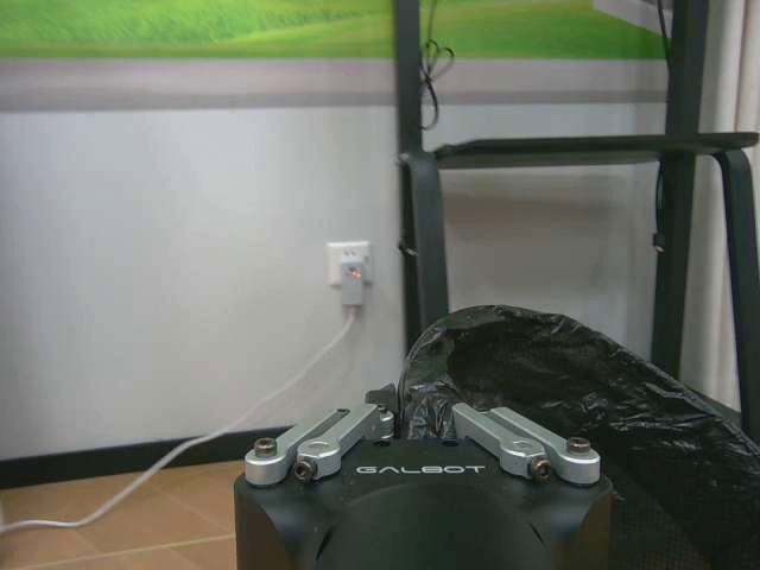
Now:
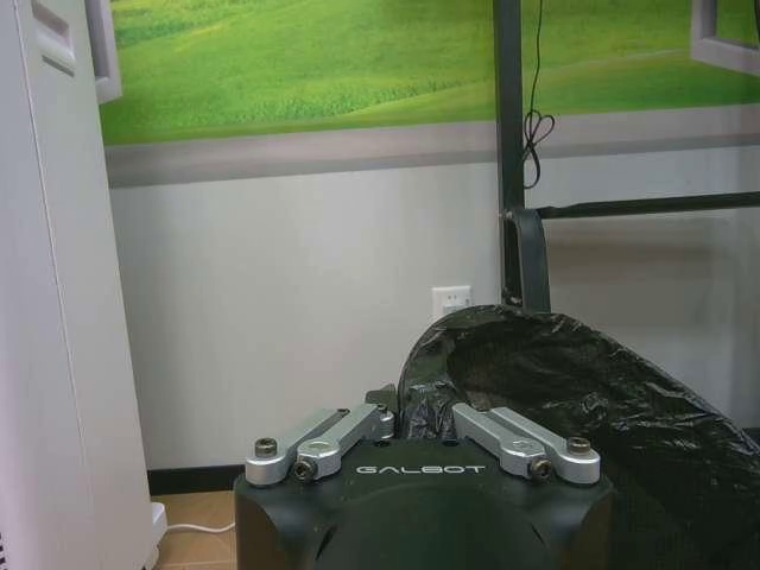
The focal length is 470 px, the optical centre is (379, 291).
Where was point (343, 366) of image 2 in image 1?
[230, 330]
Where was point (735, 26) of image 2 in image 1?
out of view
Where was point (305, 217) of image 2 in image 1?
[180, 160]
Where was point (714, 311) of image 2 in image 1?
[610, 269]
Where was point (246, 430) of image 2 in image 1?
[117, 406]
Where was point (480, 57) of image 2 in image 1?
out of view
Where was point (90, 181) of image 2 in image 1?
out of view
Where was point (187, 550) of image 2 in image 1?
[34, 549]
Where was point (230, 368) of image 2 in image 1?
[95, 336]
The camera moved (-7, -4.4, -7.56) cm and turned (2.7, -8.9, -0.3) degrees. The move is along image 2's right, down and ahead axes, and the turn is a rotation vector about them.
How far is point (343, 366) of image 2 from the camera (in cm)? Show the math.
Same point in image 1: (230, 330)
Lens distortion: small
Corrected for the turn = (230, 330) rotated by (-2.7, 8.9, 0.3) degrees = (306, 350)
Shift in x = 306 - 343 = -37 px
Pixels from centre = 306 - 379 = -73 px
Depth = (focal length * move right - pixels from centre * move ahead) / shift = (470 * (-7) - (-73) * (-7.56)) / (-37) = (-3290 - 551.88) / (-37) = -3841.88 / (-37) = 103.8 cm
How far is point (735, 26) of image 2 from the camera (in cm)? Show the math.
Same point in image 1: out of view, so can't triangulate
Depth by eye: about 93.2 cm
